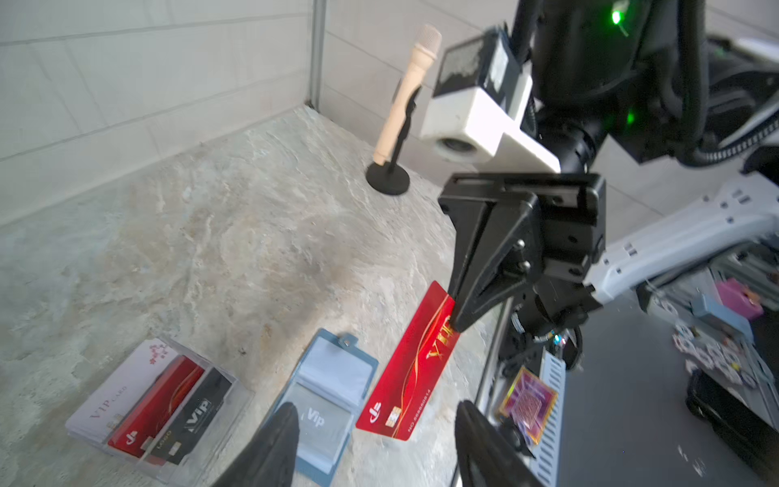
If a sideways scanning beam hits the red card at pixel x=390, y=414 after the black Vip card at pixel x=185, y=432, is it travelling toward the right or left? right
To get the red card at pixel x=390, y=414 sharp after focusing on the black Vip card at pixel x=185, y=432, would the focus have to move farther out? no
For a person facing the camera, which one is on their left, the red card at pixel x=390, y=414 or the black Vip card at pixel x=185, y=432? the red card
